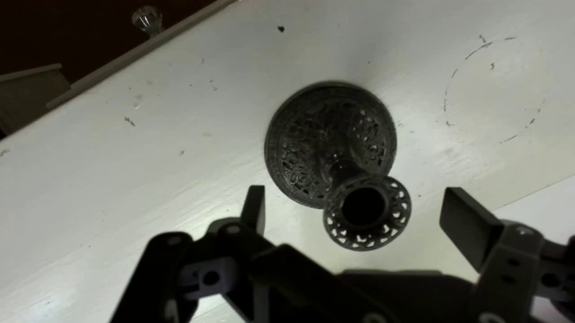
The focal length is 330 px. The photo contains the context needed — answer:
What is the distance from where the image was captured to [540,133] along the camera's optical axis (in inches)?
9.62

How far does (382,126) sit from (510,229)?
0.121 m

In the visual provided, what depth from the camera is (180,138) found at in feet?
0.727

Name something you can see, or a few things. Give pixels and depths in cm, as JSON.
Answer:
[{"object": "pale sheet", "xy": [548, 206], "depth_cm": 27.1}]

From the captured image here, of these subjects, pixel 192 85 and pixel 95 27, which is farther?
pixel 95 27

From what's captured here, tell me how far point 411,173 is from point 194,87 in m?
0.166

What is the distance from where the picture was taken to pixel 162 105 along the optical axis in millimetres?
212

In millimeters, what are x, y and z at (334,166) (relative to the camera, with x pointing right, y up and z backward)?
(25, -2, -184)

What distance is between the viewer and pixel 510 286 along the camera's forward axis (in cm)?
8.1

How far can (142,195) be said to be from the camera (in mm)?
235

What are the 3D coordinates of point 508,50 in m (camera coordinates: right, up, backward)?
(0.145, 0.074, -0.218)

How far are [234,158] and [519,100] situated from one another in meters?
0.204

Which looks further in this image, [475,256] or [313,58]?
[313,58]

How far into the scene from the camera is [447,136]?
23.8 centimetres

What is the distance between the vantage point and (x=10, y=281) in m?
0.254

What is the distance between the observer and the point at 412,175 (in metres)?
0.248
